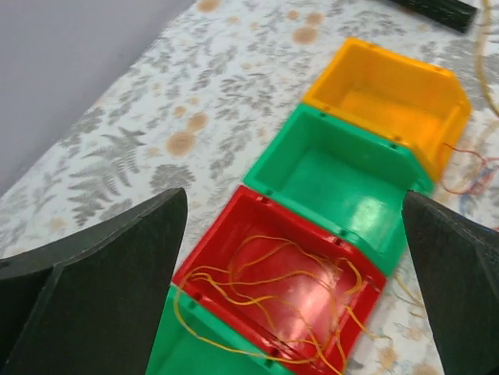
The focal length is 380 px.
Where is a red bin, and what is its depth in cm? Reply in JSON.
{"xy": [208, 242], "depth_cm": 37.7}
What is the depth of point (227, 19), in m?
0.652
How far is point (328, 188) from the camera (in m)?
0.472
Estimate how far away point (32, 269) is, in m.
0.069
